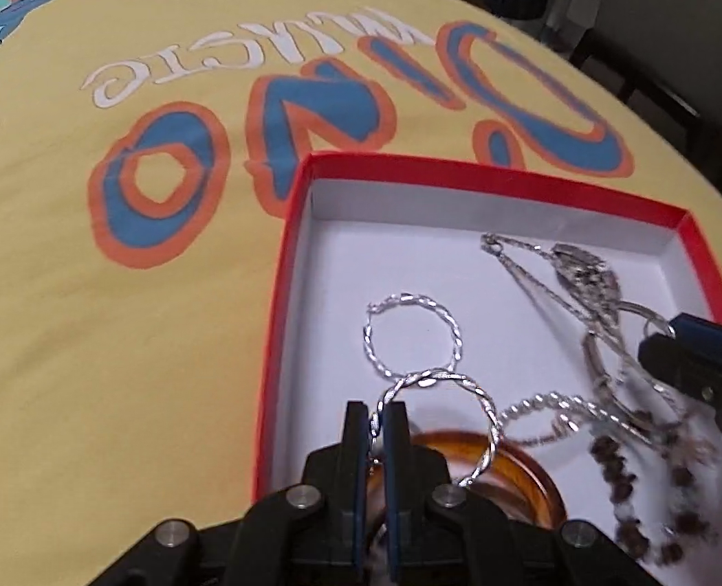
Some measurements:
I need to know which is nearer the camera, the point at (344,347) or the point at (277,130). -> the point at (344,347)
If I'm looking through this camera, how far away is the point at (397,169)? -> about 17.2 cm
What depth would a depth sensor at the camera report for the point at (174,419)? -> about 13.5 cm
